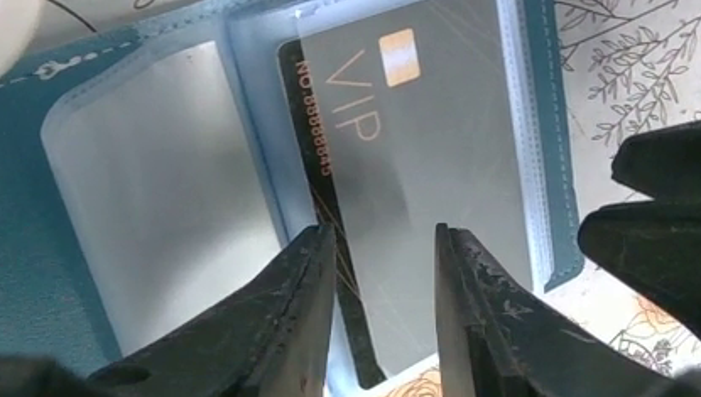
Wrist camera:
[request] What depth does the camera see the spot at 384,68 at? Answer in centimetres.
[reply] 15.1 centimetres
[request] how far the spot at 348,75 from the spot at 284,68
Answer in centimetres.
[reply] 1.4 centimetres
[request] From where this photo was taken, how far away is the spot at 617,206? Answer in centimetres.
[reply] 16.0 centimetres
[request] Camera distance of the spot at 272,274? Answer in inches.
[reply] 4.4 inches
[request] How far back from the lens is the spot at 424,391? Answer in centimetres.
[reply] 20.4 centimetres
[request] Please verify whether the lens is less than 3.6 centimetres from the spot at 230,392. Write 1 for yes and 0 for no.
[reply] 0
